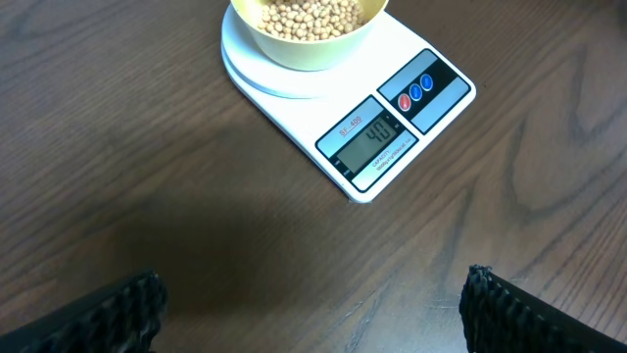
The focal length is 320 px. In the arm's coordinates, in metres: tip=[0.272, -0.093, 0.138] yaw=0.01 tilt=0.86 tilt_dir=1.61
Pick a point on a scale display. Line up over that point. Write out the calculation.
Scale display: at (371, 138)
Going straight down, the gripper lands at: (319, 302)
Offset right in the image ≈ 0.040 m
Offset up in the image ≈ 0.122 m
Image right, in the arm's axes = (cos(yaw), sin(yaw)) = (cos(0.01), sin(0.01)) = (1.000, 0.010)
Image up, in the arm's axes = (-sin(yaw), cos(yaw)) = (-0.010, 1.000)
Move = offset right × image right + offset up × image up = 0.040 × (1.000, 0.010) + 0.122 × (-0.010, 1.000) = (0.039, 0.122) m
Target = tip + move = (0.272, -0.093) + (0.039, 0.122) = (0.311, 0.029) m
Length of the move = √(0.039² + 0.122²) = 0.128 m
Lined up before moving (within 0.02 m)? 0.128 ≥ 0.02, so no
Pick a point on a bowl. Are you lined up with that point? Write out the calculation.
Bowl: at (309, 47)
Going straight down, the gripper lands at: (319, 302)
Offset right in the image ≈ -0.007 m
Offset up in the image ≈ 0.155 m
Image right, in the arm's axes = (cos(yaw), sin(yaw)) = (cos(0.01), sin(0.01)) = (1.000, 0.010)
Image up, in the arm's axes = (-sin(yaw), cos(yaw)) = (-0.010, 1.000)
Move = offset right × image right + offset up × image up = -0.007 × (1.000, 0.010) + 0.155 × (-0.010, 1.000) = (-0.009, 0.155) m
Target = tip + move = (0.272, -0.093) + (-0.009, 0.155) = (0.263, 0.062) m
Length of the move = √((-0.009)² + 0.155²) = 0.155 m
Lined up (within 0.02 m)? 0.155 ≥ 0.02, so no
